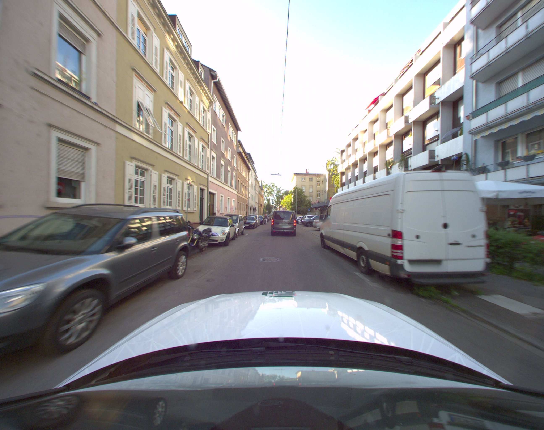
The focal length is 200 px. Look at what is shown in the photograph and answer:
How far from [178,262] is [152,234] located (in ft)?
4.21

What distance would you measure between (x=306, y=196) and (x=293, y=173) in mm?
10297

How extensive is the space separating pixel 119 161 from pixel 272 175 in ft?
58.6

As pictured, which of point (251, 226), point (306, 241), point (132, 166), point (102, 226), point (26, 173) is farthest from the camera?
point (251, 226)

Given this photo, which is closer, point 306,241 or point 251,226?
point 306,241

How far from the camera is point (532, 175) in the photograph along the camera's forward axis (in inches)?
305

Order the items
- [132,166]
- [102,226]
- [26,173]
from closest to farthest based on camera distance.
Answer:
[102,226], [26,173], [132,166]

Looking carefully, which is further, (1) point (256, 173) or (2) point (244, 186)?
(1) point (256, 173)

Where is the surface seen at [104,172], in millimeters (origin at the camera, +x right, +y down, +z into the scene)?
(-6096, -1469, 7262)

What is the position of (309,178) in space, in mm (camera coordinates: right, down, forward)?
(11326, -11660, 67656)

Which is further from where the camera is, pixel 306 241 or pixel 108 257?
pixel 306 241

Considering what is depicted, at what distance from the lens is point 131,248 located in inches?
127

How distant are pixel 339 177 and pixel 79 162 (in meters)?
55.8

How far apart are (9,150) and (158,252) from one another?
177 inches

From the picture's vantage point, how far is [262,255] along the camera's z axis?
742cm

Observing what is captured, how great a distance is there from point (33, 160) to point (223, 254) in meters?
5.69

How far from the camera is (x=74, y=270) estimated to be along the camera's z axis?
2.35m

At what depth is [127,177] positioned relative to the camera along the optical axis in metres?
8.20

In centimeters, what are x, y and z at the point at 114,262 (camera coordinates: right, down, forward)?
(-226, 67, 284)

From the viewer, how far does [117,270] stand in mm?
2891

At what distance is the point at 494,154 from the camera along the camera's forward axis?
10.1 metres

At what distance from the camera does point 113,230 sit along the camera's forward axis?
3143mm

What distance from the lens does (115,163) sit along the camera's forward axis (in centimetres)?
772
